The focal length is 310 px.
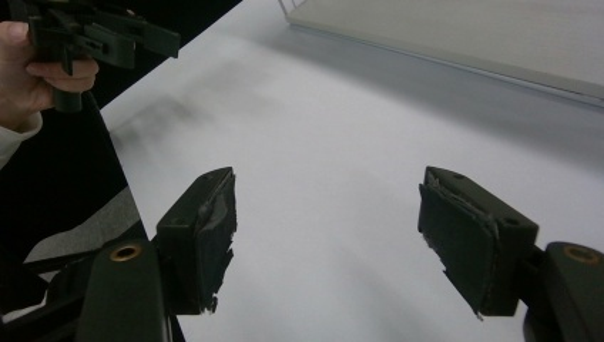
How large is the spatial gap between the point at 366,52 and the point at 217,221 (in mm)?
279

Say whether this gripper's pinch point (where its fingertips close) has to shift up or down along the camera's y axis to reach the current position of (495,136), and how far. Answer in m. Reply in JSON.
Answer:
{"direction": "up", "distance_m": 0.029}

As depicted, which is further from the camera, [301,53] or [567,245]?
[301,53]

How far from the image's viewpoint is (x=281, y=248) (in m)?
0.22

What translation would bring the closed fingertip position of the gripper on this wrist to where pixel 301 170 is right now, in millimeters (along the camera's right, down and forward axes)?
(-9, -7, 143)

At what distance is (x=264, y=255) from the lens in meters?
0.22

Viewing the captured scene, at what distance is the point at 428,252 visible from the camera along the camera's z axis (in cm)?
17.7

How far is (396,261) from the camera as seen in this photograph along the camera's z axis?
0.596ft

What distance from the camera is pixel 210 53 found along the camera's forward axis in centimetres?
46.2

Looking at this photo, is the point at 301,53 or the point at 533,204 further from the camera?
the point at 301,53

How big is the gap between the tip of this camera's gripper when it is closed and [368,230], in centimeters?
10.0

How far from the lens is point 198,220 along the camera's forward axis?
72mm

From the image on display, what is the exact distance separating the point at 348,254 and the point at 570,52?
199 mm

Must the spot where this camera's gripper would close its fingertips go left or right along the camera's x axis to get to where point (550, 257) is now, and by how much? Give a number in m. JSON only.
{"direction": "right", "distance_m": 0.042}

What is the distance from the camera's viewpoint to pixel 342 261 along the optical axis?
19.5cm

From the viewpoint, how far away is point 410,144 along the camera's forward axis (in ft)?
0.74

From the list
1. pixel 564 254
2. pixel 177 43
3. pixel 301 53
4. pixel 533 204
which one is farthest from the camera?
pixel 301 53

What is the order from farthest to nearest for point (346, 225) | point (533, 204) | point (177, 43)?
point (177, 43) → point (346, 225) → point (533, 204)

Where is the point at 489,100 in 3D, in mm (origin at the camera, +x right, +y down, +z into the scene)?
(134, -50, 220)

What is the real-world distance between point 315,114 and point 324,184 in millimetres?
81

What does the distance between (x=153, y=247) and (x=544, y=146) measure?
21.7 centimetres

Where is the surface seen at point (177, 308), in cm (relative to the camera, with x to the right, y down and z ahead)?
(-2.9, 3.3, 7.3)

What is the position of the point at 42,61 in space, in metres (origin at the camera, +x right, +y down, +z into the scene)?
(-0.237, -0.099, 0.281)

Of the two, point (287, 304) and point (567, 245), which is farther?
point (287, 304)

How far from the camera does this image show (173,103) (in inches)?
16.38

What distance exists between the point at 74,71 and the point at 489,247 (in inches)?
14.02

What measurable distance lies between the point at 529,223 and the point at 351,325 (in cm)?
13.0
